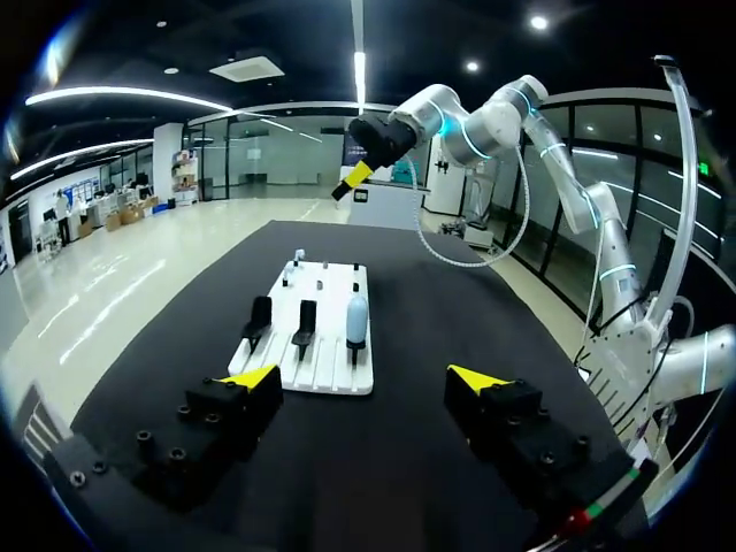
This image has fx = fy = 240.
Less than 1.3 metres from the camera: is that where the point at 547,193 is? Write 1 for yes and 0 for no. 0
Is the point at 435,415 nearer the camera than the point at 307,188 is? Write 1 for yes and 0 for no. 1
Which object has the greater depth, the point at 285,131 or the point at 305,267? the point at 285,131
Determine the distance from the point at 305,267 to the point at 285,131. 4.87 metres
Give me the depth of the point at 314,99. 3.52 metres
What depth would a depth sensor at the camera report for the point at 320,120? 3.92 metres
